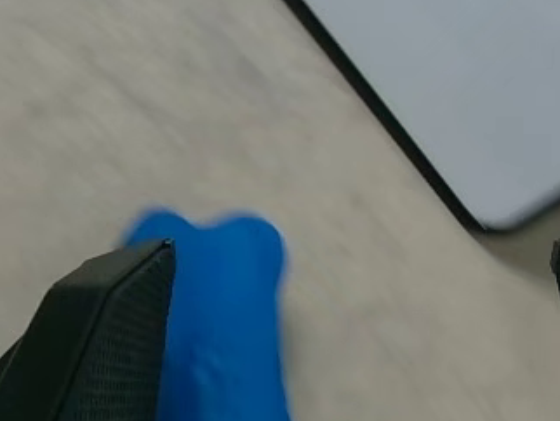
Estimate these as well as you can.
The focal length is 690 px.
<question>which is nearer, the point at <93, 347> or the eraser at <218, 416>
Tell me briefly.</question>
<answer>The point at <93, 347>.</answer>
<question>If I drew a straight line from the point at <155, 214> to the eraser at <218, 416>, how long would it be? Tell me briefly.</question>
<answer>The distance is about 52 millimetres.</answer>
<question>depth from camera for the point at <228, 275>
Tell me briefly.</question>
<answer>Somewhere near 148 millimetres.</answer>
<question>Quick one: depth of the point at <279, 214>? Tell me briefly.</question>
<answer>197 millimetres, roughly.</answer>
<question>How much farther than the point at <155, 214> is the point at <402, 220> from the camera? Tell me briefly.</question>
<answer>65 millimetres.</answer>
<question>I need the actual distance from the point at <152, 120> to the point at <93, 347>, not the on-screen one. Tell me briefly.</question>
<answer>They're about 125 millimetres apart.</answer>
